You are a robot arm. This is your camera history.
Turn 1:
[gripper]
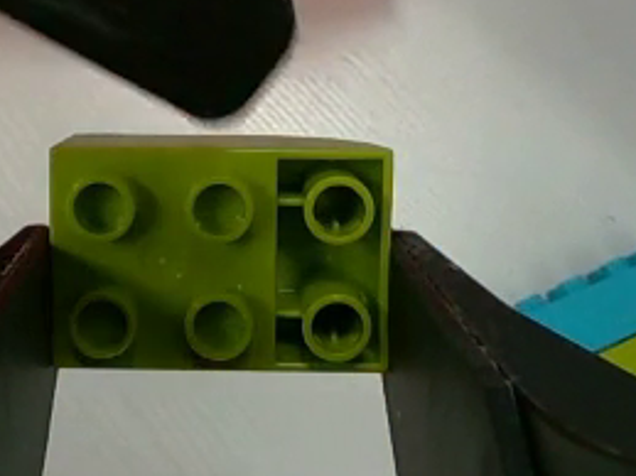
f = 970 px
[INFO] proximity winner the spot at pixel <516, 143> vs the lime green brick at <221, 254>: The lime green brick at <221, 254>.
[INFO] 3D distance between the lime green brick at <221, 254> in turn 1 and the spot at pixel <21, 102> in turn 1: 260 mm.
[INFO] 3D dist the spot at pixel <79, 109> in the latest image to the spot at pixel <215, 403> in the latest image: 121 mm.
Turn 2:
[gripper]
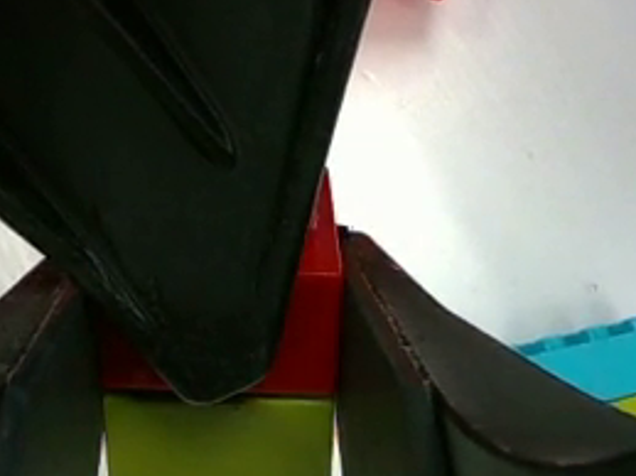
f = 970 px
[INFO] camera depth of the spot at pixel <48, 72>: 95 mm.
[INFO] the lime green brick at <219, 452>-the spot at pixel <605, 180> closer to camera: The lime green brick at <219, 452>.
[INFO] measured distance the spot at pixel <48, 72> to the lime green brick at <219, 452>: 63 mm.
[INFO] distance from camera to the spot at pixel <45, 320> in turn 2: 104 mm.
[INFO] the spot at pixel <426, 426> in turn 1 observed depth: 118 mm.
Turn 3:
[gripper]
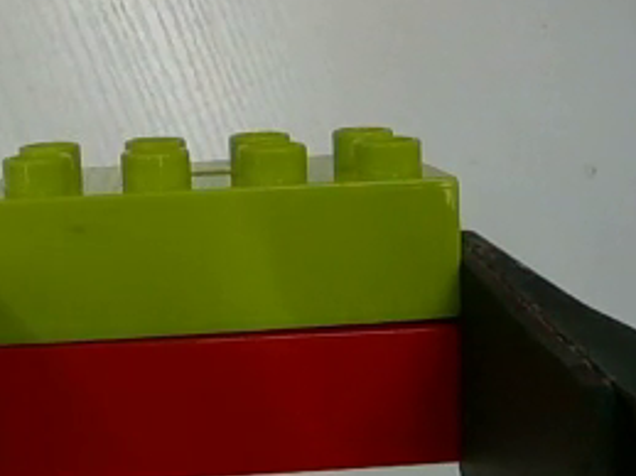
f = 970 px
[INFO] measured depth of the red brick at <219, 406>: 128 mm.
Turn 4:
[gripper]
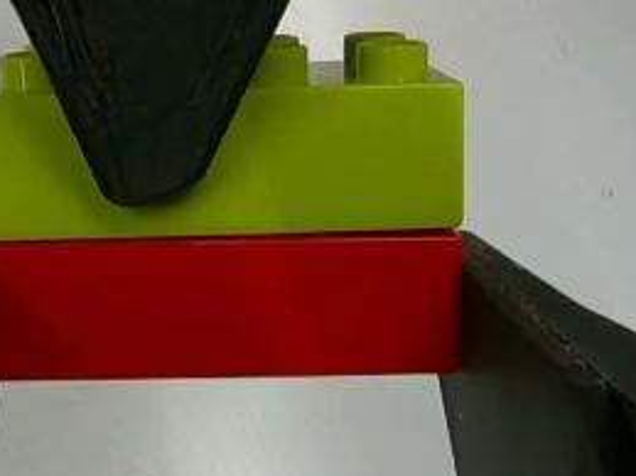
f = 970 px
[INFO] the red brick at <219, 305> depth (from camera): 129 mm.
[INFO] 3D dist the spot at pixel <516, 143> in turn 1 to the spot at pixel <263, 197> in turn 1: 253 mm.
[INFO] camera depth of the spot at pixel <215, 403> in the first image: 343 mm.
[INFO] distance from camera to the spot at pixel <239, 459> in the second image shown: 137 mm.
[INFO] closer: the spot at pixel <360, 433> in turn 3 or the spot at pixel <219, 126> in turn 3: The spot at pixel <360, 433> in turn 3.
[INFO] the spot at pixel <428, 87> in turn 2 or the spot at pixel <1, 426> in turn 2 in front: The spot at pixel <1, 426> in turn 2.
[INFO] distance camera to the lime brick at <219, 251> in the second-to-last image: 124 mm.
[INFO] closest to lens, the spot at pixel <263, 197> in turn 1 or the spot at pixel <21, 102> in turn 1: The spot at pixel <263, 197> in turn 1.
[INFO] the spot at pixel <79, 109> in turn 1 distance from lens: 363 mm.
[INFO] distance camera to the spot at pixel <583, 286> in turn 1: 328 mm.
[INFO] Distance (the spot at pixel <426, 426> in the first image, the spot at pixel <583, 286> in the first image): 222 mm.
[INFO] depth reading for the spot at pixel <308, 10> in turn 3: 321 mm.
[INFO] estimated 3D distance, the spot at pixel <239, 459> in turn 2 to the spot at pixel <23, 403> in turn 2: 54 mm.
